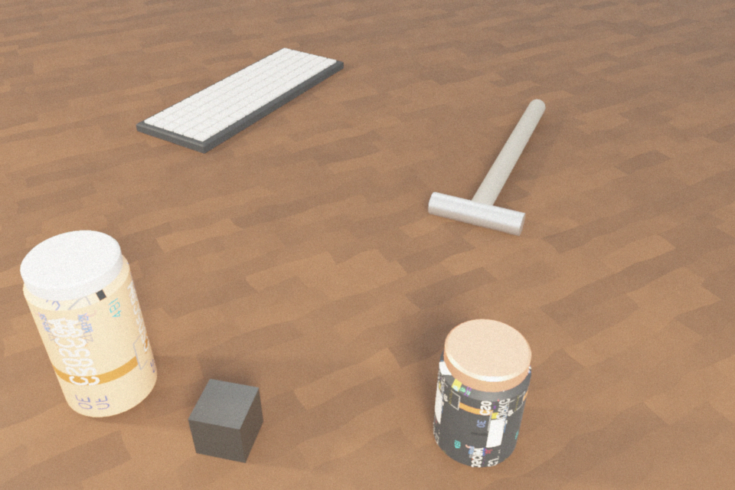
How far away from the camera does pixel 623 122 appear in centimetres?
101.4

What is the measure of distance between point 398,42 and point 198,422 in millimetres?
948

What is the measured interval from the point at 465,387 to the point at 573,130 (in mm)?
624

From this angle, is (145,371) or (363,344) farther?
(363,344)

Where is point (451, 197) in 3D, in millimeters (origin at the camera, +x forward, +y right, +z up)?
(798, 100, 57)

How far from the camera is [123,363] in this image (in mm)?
542

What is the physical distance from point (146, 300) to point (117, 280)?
0.595 ft

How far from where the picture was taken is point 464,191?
0.859 meters

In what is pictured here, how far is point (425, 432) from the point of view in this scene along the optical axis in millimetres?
557

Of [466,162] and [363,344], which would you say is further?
[466,162]

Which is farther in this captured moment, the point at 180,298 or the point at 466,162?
the point at 466,162

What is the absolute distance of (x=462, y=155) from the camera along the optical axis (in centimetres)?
93.4

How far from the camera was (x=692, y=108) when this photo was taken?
1055mm

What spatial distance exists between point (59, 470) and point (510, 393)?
1.162 ft

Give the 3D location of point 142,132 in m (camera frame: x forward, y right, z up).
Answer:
(0.983, -0.330, 0.164)

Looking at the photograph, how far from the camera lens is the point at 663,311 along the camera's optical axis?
2.224ft

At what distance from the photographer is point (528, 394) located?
591mm

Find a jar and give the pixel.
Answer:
(481, 392)
